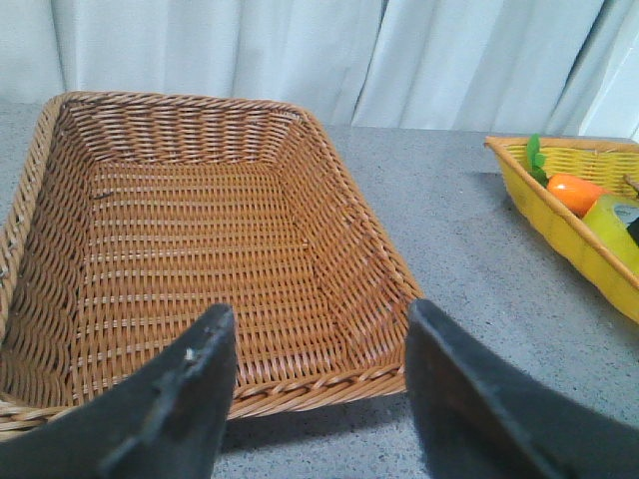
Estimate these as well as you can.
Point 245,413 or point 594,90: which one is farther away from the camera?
Point 594,90.
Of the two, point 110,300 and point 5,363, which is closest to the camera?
Point 5,363.
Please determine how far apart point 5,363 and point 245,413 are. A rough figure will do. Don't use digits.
Eleven centimetres.
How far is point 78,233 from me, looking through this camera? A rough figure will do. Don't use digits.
Thirty-six centimetres.
